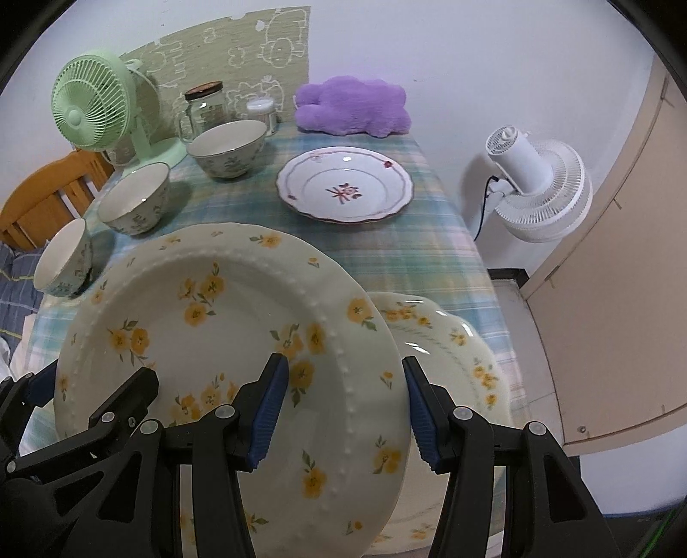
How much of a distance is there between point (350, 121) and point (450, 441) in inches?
20.13

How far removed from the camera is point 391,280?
0.276 meters

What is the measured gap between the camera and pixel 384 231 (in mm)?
314

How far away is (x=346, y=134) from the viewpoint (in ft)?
1.494

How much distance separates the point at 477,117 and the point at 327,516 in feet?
2.485

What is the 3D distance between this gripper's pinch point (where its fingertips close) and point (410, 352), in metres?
0.114

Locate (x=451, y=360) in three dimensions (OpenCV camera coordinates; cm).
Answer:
(9.7, 5.9, 21.5)

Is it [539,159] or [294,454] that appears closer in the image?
[294,454]

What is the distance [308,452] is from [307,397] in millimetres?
26

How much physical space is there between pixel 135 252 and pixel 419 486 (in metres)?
0.271

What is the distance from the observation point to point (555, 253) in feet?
2.890

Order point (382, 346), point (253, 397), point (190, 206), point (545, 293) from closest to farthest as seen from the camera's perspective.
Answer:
point (253, 397) < point (382, 346) < point (190, 206) < point (545, 293)

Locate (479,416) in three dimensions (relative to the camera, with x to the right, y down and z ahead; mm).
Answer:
(45, 40, 71)

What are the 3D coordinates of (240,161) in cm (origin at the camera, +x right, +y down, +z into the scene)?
(-14.2, -18.6, 31.9)

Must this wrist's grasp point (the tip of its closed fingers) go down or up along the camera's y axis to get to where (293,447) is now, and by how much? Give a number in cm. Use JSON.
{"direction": "down", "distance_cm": 3.4}

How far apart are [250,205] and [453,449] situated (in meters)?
0.352

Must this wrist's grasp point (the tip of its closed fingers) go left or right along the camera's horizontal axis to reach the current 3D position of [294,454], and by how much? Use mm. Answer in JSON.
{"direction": "left", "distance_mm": 23}

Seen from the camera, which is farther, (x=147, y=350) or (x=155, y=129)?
(x=155, y=129)

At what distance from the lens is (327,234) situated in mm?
307

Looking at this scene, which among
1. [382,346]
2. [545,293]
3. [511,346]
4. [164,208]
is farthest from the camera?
[545,293]

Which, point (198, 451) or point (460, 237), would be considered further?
point (460, 237)

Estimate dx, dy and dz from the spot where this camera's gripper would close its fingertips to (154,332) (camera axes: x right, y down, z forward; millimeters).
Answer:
(-114, -13, 1)

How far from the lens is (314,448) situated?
10.1 centimetres

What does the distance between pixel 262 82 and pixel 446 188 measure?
57.3cm

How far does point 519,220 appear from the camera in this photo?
48.7cm

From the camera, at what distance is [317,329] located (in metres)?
0.115

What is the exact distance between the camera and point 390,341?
0.108 metres
